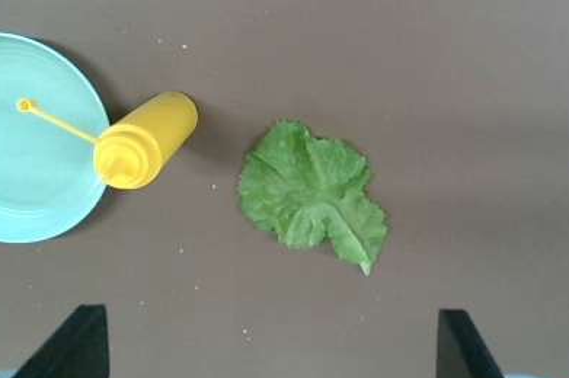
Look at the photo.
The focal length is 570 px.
Prompt: Swinging the camera to the left, is the yellow squeeze bottle at 134,147 lost from view earlier or later than the middle of the current shot?
Response: Later

Prompt: If a robot asked for the rightmost of the yellow squeeze bottle at 134,147 and the green lettuce leaf picked the yellow squeeze bottle at 134,147, did it make a mistake?
Response: Yes

